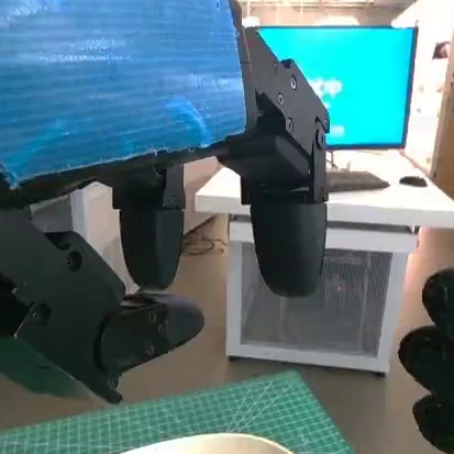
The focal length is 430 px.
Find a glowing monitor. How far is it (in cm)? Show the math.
Position in the image: (357, 87)
Opposite edges: (337, 25), (339, 148)
Apparent size = sqrt((339 - 337)^2 + (148 - 25)^2) = 123 px
True size: about 33.6 cm
Depth = focal length * true size / apparent size = 430 * 33.6 / 123 = 117.5 cm
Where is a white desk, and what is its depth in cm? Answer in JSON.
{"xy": [357, 207], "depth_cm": 115.1}
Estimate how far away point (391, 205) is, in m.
1.155
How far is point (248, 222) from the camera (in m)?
1.225
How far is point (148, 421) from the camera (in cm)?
45.0
